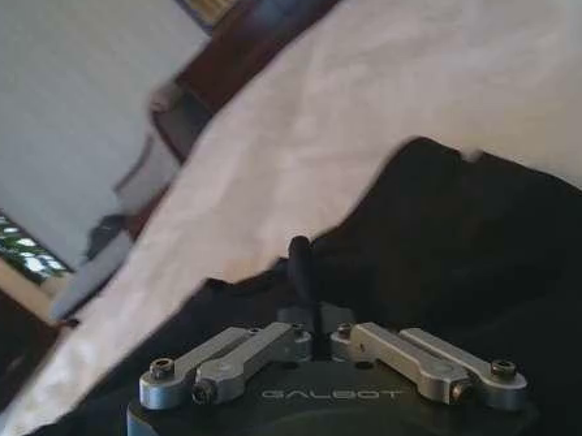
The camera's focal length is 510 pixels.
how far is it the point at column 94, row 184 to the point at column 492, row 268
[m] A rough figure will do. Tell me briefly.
About 3.9 m apart.

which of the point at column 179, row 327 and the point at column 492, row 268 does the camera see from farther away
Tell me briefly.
Probably the point at column 179, row 327.

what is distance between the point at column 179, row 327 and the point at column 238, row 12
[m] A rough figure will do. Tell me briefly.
Close to 2.6 m.

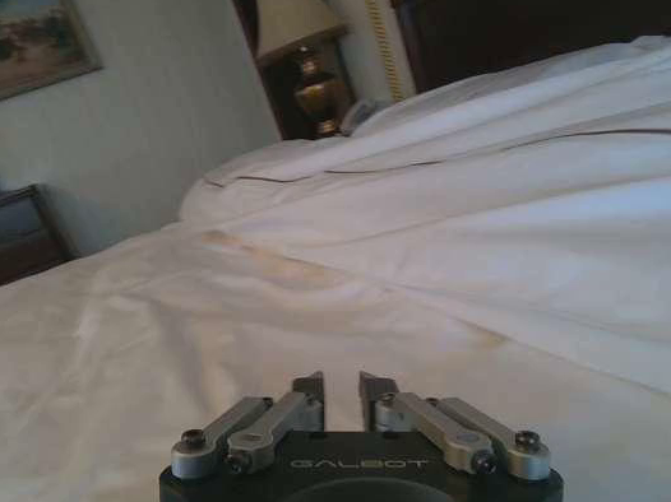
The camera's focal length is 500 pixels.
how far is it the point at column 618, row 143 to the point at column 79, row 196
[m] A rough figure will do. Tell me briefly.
About 3.1 m apart.

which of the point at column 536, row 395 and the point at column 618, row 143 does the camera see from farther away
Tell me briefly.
Probably the point at column 618, row 143.

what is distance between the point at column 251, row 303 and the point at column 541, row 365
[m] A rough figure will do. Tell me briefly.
Close to 0.3 m.

